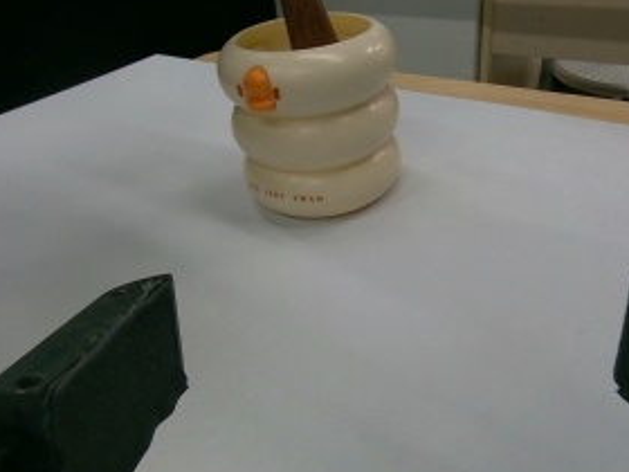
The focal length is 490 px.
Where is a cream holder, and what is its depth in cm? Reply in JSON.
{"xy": [315, 111], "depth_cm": 25.8}
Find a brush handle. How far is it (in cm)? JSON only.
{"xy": [313, 30], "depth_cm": 27.4}
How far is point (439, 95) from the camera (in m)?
0.443
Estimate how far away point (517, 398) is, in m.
0.193
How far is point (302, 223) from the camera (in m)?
0.303
